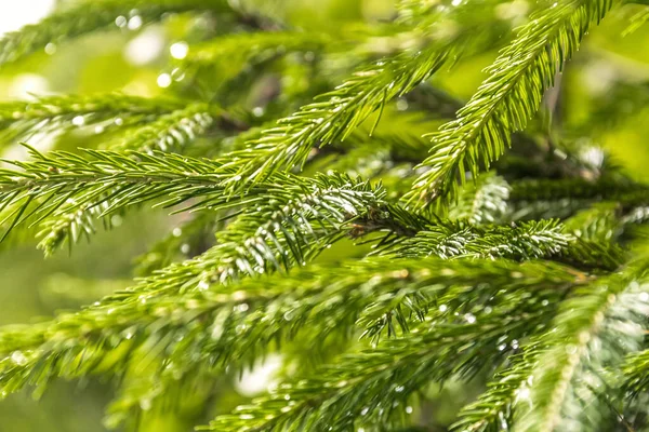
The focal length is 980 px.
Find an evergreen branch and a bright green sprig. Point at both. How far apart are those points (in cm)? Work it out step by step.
Evergreen branch: at (279, 233), depth: about 41.4 cm
Bright green sprig: at (334, 113), depth: about 44.0 cm
Offset in the image plane: about 5.8 cm
Depth offset = 44.0 - 41.4 = 2.6 cm
Straight-line distance = sqrt(offset in the image plane^2 + depth offset^2) = sqrt(5.8^2 + 2.6^2) = 6.4 cm
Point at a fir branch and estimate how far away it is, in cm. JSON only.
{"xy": [507, 243], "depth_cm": 41.9}
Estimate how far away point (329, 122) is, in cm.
43.7
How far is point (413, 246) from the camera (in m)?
0.42
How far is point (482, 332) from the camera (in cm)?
41.5
